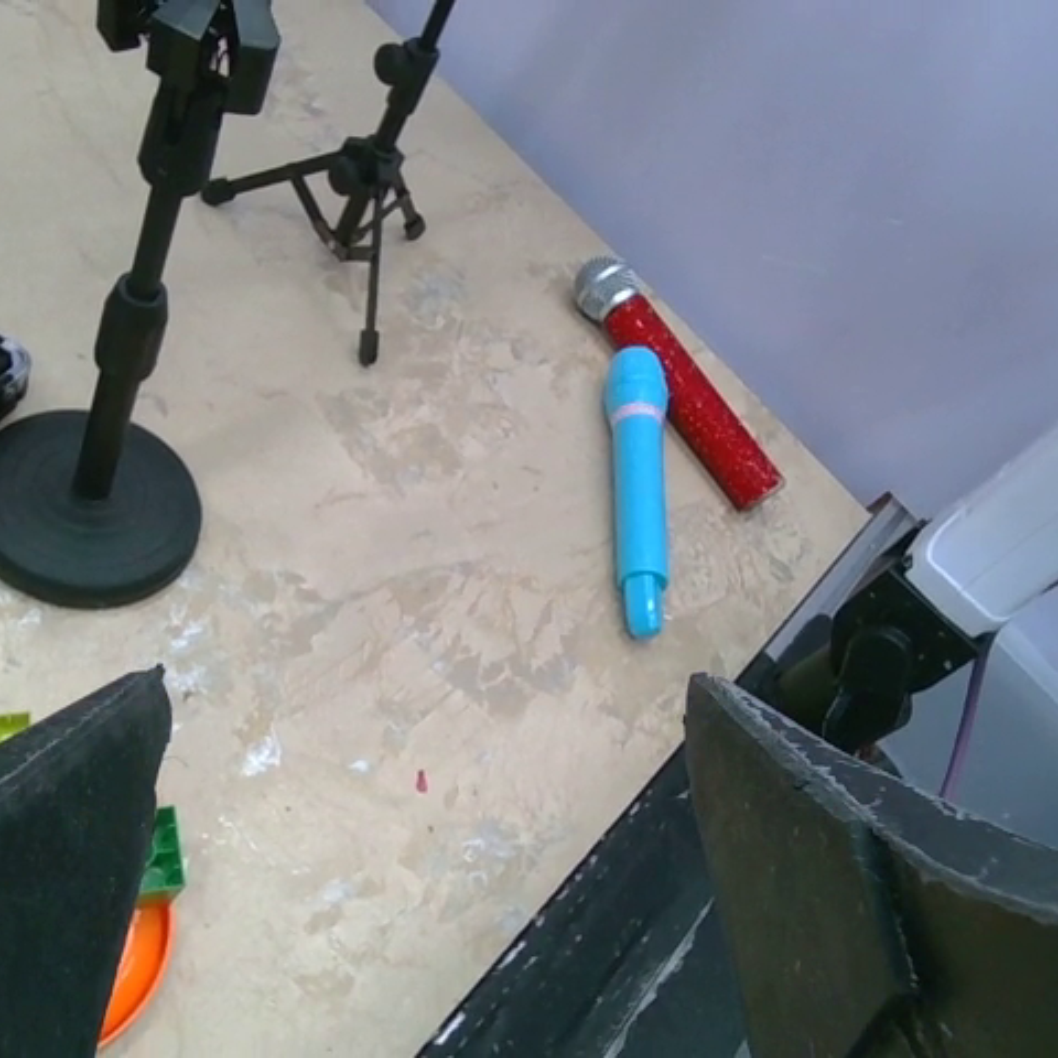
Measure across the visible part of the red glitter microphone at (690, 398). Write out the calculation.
Real size: about 23.0 cm
Endpoints: (585, 264), (767, 497)
Apparent size = sqrt((767 - 585)^2 + (497 - 264)^2) = 296 px
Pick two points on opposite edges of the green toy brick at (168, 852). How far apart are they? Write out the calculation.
Real size: about 3.0 cm
Endpoints: (159, 899), (175, 817)
Apparent size = sqrt((175 - 159)^2 + (899 - 817)^2) = 84 px
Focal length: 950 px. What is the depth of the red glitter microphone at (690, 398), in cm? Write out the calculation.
Distance from the camera = focal length * real size / apparent size = 950 * 23.0 / 296 = 73.8 cm
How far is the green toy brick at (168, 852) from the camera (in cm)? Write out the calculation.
Distance from the camera = focal length * real size / apparent size = 950 * 3.0 / 84 = 33.9 cm
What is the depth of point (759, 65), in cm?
73.8
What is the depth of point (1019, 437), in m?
0.730
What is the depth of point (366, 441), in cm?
57.7
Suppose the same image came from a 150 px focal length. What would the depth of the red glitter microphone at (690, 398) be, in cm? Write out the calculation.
Distance from the camera = focal length * real size / apparent size = 150 * 23.0 / 296 = 11.7 cm
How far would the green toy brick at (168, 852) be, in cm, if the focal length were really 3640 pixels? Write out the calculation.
Distance from the camera = focal length * real size / apparent size = 3640 * 3.0 / 84 = 130.0 cm
